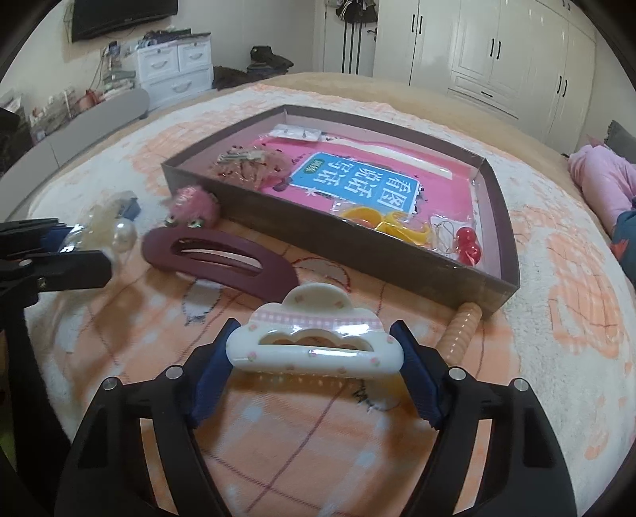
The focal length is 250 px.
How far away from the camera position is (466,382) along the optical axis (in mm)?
64

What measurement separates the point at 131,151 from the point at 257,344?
17.05 inches

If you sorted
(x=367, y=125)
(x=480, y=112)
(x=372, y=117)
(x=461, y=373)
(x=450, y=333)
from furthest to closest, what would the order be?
(x=480, y=112) > (x=372, y=117) > (x=367, y=125) > (x=450, y=333) > (x=461, y=373)

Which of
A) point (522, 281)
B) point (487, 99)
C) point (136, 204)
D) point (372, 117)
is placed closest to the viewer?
point (522, 281)

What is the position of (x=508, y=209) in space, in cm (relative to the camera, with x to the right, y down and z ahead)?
(23.2, -6.3, 22.1)

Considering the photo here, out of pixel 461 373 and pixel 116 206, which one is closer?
pixel 461 373

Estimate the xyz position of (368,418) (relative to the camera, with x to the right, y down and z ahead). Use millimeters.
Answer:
(24, 72, 94)

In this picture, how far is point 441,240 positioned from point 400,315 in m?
0.07

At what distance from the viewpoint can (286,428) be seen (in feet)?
0.29

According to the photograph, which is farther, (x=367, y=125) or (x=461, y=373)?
(x=367, y=125)

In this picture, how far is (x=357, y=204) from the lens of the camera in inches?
8.02

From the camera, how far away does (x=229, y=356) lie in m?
0.09

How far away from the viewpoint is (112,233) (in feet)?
0.30

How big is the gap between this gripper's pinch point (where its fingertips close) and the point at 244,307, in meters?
0.04

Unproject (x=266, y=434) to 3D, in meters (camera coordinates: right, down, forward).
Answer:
(-0.022, 0.076, 0.086)

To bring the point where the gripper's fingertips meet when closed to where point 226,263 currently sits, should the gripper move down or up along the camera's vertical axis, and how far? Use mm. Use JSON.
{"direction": "up", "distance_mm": 35}

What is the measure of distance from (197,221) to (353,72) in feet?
10.98

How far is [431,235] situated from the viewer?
0.567 feet

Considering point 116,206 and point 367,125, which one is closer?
point 116,206

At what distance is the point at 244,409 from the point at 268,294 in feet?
0.21

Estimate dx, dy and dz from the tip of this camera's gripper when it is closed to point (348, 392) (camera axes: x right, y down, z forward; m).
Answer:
(0.014, 0.026, -0.026)

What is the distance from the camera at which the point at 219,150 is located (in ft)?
0.81

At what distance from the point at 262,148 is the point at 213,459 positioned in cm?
24.5

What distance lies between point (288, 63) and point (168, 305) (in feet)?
8.25

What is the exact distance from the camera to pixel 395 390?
0.10 meters

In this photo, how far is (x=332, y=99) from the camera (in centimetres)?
50.1

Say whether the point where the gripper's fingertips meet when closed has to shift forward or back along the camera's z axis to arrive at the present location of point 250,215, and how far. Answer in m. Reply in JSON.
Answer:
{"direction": "forward", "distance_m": 0.039}
